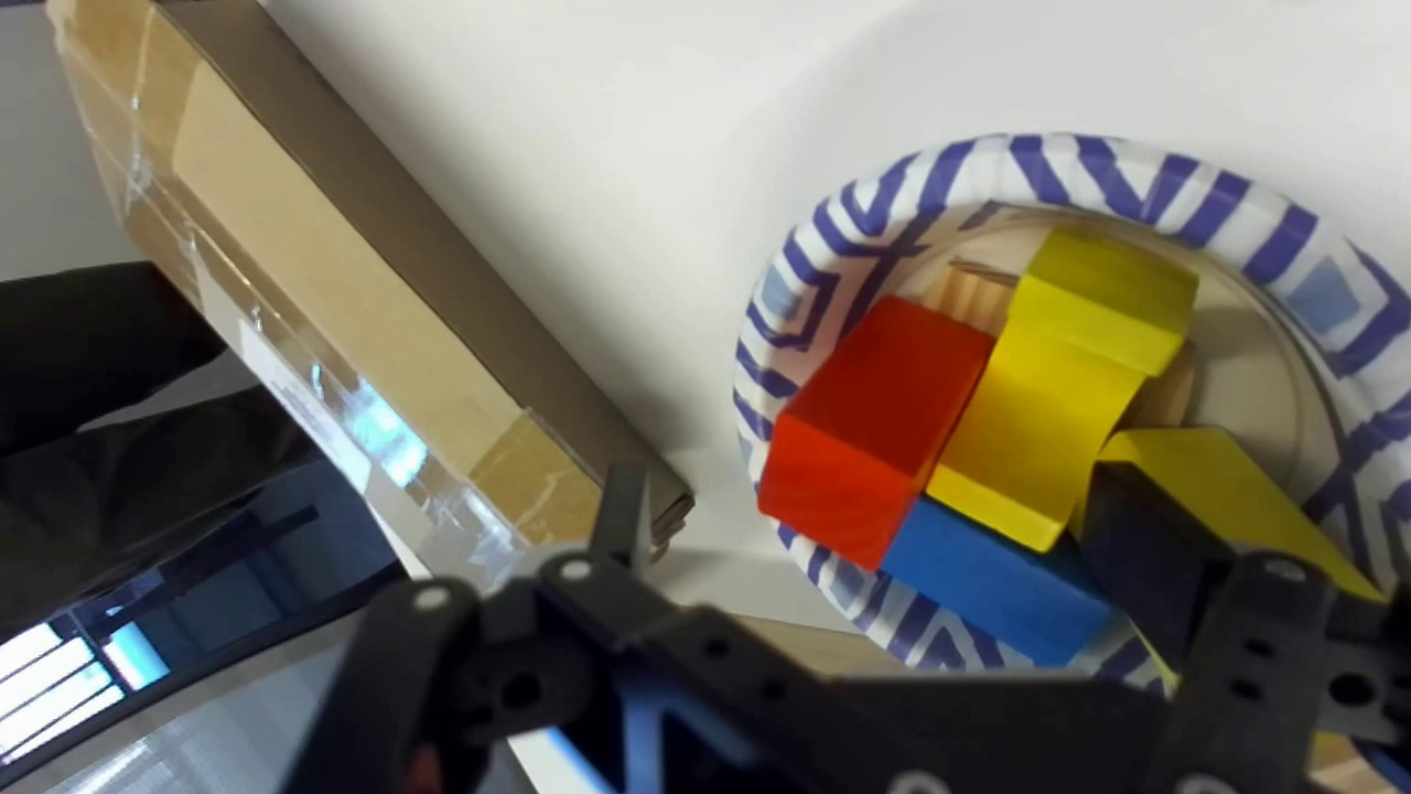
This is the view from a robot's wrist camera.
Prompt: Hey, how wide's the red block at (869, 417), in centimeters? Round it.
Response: 3 centimeters

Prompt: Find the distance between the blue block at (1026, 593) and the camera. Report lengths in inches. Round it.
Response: 7 inches

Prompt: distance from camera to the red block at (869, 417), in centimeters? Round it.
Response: 16 centimeters

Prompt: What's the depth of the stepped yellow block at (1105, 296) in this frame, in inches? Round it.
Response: 6 inches

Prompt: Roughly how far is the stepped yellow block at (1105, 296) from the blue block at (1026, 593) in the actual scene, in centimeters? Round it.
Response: 7 centimeters

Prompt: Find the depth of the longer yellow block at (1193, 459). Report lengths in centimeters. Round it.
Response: 17 centimeters

